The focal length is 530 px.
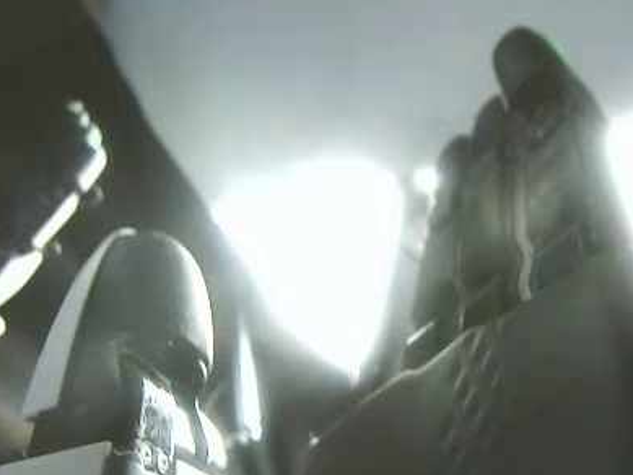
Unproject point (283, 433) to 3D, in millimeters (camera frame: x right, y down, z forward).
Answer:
(-42, 252, 692)

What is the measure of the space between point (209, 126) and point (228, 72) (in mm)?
65

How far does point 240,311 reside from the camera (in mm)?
682

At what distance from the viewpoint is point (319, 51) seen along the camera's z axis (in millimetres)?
398

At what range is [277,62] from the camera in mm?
428

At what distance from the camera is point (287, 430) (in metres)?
0.692

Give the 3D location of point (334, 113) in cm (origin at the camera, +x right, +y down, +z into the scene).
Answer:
(1.5, -9.5, 41.9)

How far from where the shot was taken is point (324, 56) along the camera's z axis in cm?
39.8

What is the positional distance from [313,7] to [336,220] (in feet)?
0.569

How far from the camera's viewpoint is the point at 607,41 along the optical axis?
0.276 metres

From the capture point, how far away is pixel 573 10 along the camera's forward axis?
0.280 meters

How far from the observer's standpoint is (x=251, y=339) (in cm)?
68.5

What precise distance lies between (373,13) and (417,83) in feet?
0.170

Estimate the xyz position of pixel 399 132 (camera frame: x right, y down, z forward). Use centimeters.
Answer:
(6.0, -7.6, 39.1)

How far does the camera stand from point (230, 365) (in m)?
0.670

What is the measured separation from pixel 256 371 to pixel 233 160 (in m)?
0.284

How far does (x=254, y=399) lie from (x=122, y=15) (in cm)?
42.2
